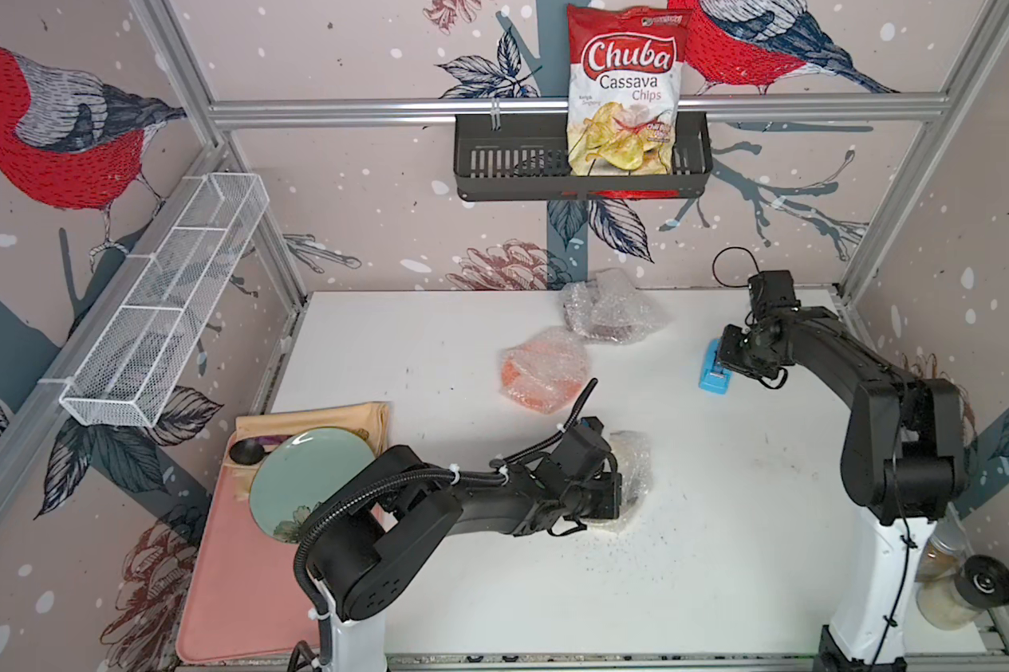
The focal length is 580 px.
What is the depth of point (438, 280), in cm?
124.8
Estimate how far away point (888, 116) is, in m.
0.949
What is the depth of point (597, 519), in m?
0.828
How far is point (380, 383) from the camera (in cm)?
108.8
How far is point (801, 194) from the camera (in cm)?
109.6
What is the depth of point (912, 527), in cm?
58.2
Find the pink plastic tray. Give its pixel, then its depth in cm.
(226, 620), 81.5 cm
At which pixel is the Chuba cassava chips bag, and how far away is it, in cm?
(623, 115), 87.3 cm
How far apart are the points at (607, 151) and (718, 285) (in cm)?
27.2
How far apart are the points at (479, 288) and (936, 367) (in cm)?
87.9
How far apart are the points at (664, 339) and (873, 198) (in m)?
0.468
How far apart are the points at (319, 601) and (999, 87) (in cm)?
116.9
